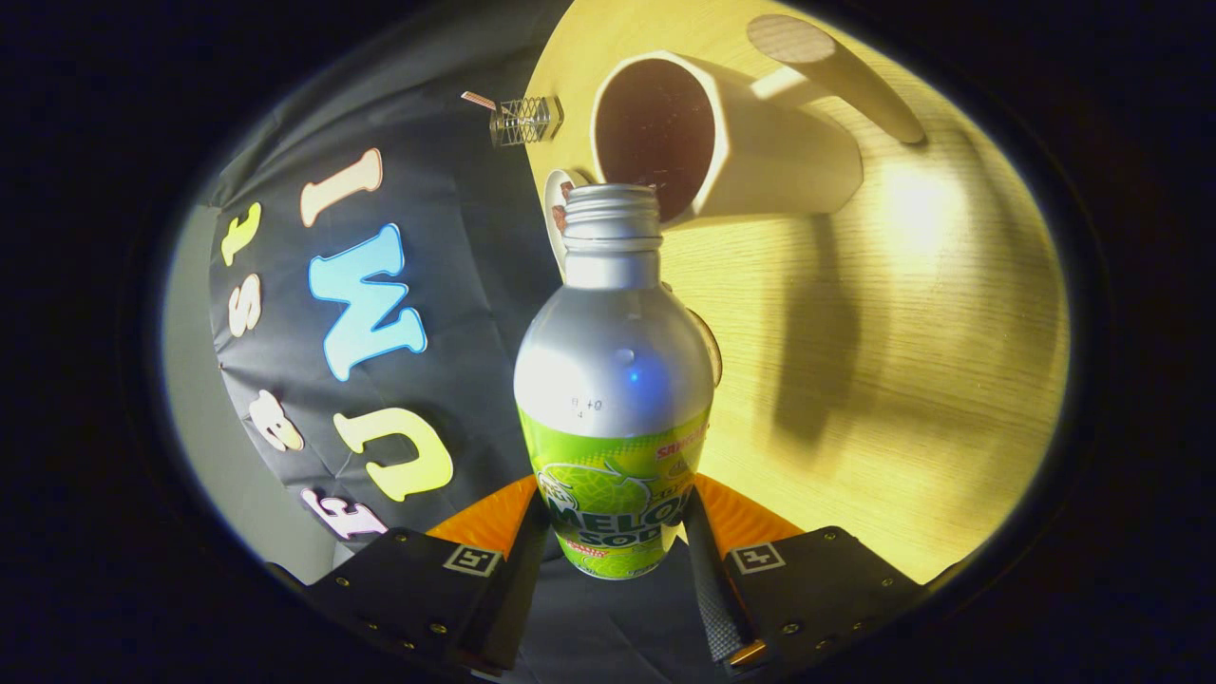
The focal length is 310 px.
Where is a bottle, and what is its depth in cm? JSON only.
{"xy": [614, 376], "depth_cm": 7.4}
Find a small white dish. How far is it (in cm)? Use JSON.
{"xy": [572, 174], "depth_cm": 34.7}
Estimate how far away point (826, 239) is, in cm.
14.4
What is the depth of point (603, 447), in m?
0.079
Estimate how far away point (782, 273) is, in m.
0.186
